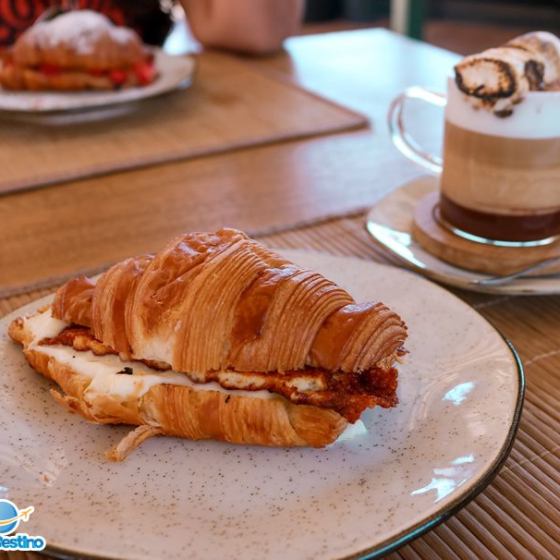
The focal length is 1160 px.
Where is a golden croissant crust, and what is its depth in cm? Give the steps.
Position in the image: (230, 311)
Edges: (58, 292), (405, 331)
Size in the image = √((405 - 58)² + (331 - 292)²) = 349 px
True size ≈ 14.4 cm
Depth = focal length · true size / size in the image = 1160 · 14.4 / 349 = 47.9 cm
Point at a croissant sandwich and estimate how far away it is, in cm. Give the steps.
Position in the image: (216, 347)
Edges: (8, 331), (399, 356)
Size in the image = √((399 - 8)² + (356 - 331)²) = 392 px
True size ≈ 16.2 cm
Depth = focal length · true size / size in the image = 1160 · 16.2 / 392 = 47.9 cm
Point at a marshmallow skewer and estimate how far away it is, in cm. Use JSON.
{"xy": [513, 69], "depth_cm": 56.9}
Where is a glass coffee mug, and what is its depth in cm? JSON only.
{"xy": [505, 162], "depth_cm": 59.6}
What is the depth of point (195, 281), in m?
0.480
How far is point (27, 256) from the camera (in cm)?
65.8
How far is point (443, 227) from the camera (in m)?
0.630
